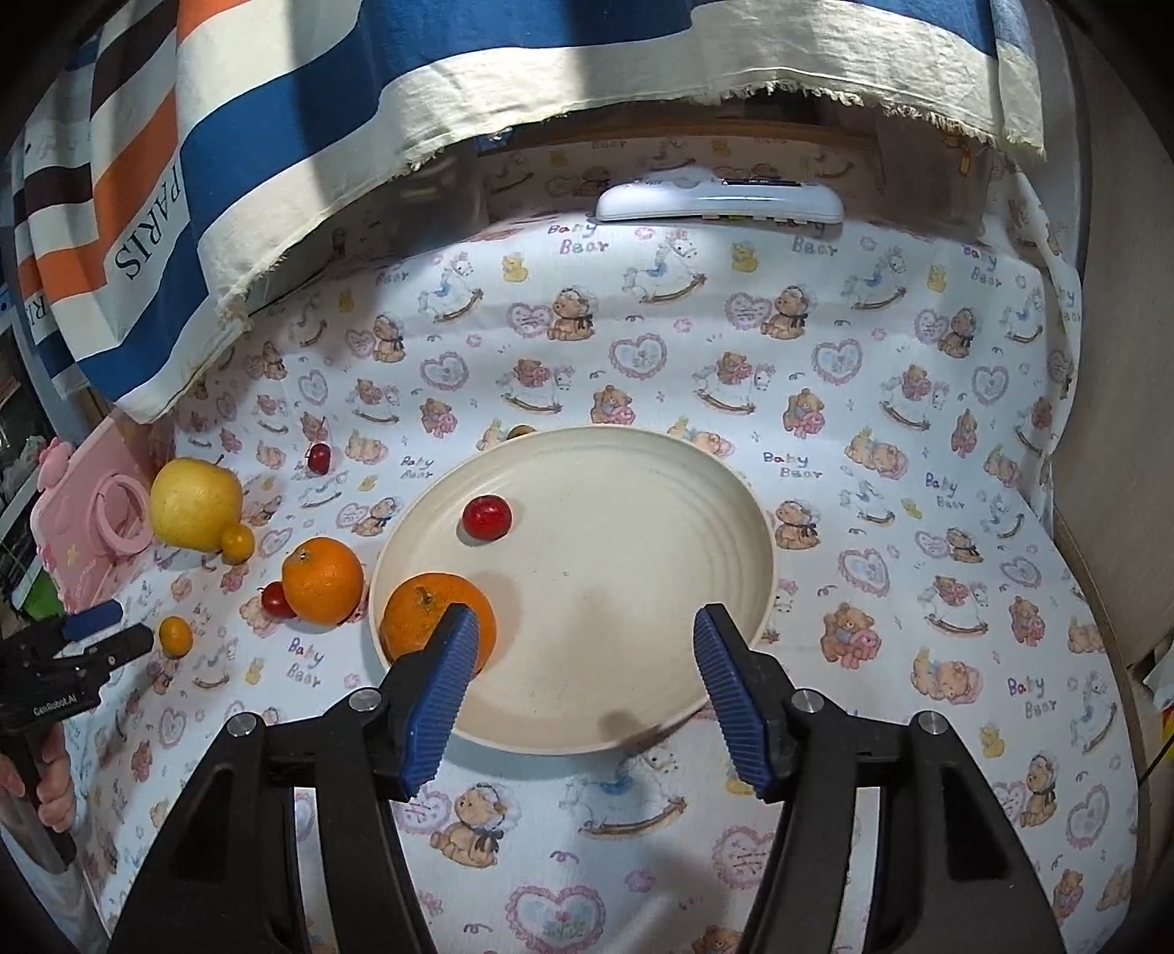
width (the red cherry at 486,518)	28 millimetres
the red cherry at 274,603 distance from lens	217 millimetres
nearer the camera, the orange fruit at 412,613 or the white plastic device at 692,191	the orange fruit
